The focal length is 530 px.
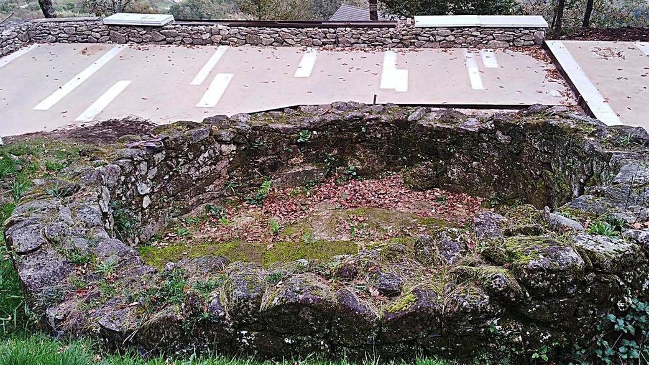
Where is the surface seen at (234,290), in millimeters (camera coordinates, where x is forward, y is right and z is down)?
(3295, -553, 658)

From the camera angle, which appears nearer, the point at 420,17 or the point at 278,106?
the point at 278,106

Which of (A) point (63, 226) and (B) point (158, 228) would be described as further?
(B) point (158, 228)

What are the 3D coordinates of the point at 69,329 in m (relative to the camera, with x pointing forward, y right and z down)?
(3.37, -1.58, 0.91)

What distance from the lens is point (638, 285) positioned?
3117mm

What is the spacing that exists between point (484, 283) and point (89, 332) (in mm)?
2395

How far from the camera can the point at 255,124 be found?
21.6 feet

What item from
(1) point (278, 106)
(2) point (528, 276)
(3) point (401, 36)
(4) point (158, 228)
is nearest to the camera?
(2) point (528, 276)

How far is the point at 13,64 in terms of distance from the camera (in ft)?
40.3

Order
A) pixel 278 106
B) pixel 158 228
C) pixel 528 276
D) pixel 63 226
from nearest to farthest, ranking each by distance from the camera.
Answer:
pixel 528 276 → pixel 63 226 → pixel 158 228 → pixel 278 106

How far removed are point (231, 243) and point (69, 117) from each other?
552 centimetres

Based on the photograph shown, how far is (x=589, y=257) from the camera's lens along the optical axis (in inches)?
121

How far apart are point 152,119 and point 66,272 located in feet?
19.3

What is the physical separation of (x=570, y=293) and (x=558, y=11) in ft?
49.7

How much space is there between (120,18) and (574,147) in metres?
11.9

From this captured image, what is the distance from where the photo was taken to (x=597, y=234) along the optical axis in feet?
11.0

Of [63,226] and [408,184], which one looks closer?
[63,226]

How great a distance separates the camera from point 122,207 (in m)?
5.51

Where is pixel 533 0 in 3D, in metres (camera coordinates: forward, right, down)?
(21.55, 8.53, -7.45)

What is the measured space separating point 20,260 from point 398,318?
282 centimetres

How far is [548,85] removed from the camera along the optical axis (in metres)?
10.2

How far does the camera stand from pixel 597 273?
3047mm

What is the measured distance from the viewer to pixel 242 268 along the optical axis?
369 centimetres
